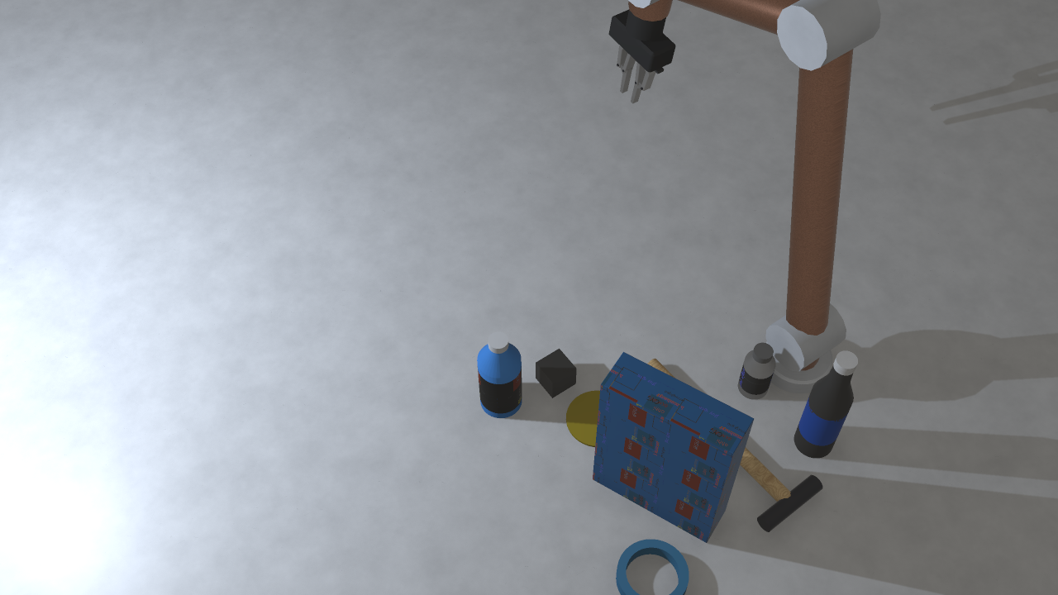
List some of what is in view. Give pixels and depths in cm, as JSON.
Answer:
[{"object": "bottle", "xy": [757, 372], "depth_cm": 171.1}]

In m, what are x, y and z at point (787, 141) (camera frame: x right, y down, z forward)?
(0.486, -0.293, 2.101)

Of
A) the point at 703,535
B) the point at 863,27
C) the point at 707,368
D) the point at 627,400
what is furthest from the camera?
the point at 707,368

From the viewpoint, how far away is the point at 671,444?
4.844 ft

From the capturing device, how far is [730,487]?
5.141ft

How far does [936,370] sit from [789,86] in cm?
67.4

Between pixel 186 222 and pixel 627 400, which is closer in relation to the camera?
pixel 627 400

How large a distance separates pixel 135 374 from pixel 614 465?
0.792m

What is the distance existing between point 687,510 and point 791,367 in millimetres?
301

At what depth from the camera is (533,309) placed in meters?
1.876

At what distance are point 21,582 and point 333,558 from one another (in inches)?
17.54

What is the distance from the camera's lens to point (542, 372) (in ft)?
5.751

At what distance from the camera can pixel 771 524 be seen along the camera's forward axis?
162.0 centimetres

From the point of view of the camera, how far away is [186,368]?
181.1 cm

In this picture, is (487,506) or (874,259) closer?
(487,506)

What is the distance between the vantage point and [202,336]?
6.062 ft

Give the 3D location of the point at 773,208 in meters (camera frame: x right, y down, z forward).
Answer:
(0.438, -0.159, 2.004)

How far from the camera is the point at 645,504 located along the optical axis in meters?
1.648
